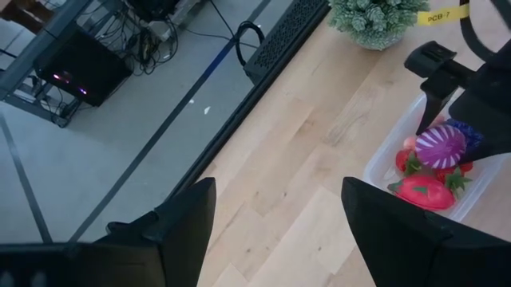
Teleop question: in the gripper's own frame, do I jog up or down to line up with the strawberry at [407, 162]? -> down
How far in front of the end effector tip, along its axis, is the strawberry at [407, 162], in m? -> approx. 0.234 metres
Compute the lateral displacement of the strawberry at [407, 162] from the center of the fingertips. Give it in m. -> 0.198 metres to the right
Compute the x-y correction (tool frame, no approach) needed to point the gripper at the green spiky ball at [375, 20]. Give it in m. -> 0.165 metres to the right, 0.101 metres up
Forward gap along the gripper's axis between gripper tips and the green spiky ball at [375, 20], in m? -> approx. 0.328 metres
